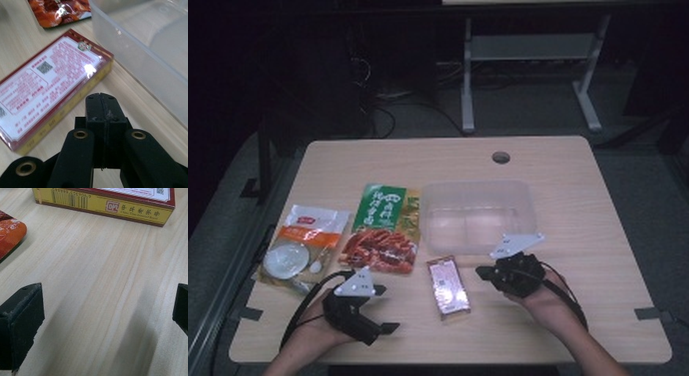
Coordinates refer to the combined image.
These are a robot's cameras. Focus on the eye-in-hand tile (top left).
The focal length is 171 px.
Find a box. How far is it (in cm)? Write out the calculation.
Location: (41, 84)
Edges: (25, 61), (69, 111)
Size in the image = √((69 - 25)² + (111 - 61)²) = 67 px
True size ≈ 6.2 cm
Distance from the camera = focal length · true size / size in the image = 171 · 6.2 / 67 = 15.8 cm
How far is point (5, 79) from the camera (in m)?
0.151
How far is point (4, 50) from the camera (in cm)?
20.2
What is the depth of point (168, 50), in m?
0.192
